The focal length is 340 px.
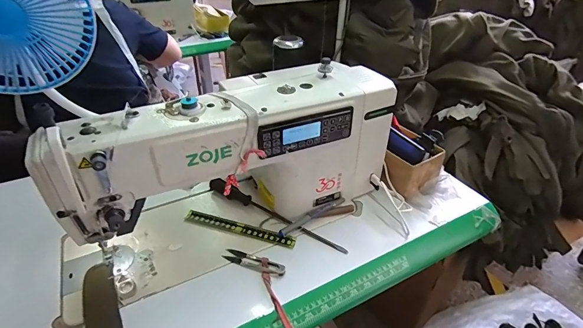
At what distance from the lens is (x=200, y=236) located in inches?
22.23

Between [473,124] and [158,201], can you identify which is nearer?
[158,201]

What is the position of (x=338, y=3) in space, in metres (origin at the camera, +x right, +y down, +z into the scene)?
(0.107, -0.364, 0.769)

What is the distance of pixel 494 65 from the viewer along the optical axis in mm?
1025

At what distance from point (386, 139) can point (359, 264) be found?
220mm

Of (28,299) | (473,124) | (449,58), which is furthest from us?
(449,58)

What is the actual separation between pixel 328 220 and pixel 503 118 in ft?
2.119

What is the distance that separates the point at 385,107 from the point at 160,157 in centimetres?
35.0

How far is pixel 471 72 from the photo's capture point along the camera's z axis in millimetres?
1042

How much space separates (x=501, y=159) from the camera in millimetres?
913

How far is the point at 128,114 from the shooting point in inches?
16.89

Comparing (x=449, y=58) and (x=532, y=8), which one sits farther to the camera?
(x=532, y=8)

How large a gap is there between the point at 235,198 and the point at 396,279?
12.32 inches

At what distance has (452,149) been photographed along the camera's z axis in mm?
903

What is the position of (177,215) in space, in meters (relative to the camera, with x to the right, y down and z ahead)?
(-0.205, 0.092, 0.606)

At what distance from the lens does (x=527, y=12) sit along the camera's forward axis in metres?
2.193

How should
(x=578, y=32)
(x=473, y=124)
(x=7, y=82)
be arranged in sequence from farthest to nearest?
(x=578, y=32) > (x=473, y=124) > (x=7, y=82)

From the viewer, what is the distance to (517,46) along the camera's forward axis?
110.5cm

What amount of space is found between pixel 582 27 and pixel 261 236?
2.552 metres

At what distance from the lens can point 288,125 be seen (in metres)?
0.479

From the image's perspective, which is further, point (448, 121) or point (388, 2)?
point (448, 121)

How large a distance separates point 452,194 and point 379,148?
185mm

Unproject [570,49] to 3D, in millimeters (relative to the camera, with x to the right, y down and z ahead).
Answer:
(1774, -729, 2146)
